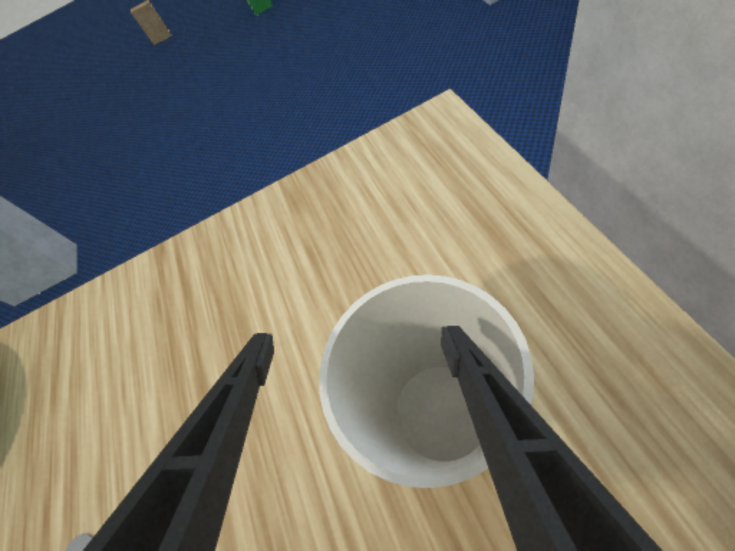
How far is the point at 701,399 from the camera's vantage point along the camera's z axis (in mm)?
188

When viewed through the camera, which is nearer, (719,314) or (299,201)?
(299,201)

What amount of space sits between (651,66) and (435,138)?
6.76 inches

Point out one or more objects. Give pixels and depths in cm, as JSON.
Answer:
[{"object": "cup", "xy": [411, 379], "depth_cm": 22.4}]

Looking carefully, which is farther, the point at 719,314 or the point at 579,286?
the point at 719,314

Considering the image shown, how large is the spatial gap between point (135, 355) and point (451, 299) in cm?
23.8

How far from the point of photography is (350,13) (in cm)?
208.5

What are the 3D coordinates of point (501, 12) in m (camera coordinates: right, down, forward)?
(0.587, -1.153, 1.764)

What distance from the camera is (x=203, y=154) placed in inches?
71.59

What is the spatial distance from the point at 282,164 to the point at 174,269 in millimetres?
1414

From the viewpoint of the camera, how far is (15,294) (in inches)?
62.91

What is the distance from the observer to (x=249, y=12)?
2.393m

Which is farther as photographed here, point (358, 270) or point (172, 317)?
point (172, 317)

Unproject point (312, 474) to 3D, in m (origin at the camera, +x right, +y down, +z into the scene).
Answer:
(-0.030, 0.107, 0.217)

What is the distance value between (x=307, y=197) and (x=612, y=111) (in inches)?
11.29

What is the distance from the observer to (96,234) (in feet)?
5.683

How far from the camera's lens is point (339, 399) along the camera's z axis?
157 millimetres

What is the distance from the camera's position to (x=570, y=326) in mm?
220
